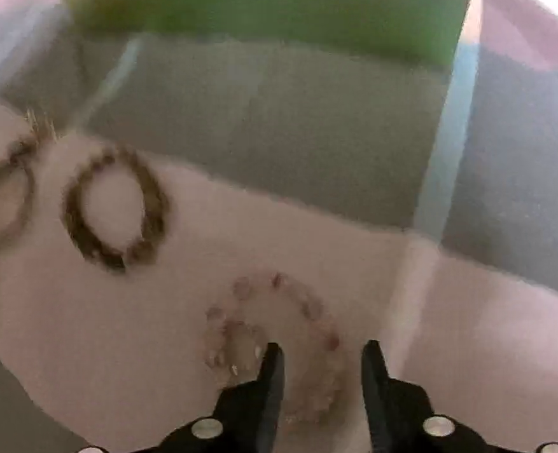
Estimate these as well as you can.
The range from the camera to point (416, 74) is 201 millimetres.
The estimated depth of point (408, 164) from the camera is 173 millimetres.
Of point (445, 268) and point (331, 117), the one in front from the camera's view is point (445, 268).
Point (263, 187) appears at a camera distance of 175 millimetres.
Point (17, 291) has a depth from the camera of 166 millimetres.
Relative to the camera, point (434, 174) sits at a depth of 170 millimetres.
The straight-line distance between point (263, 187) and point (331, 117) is 52 millimetres.
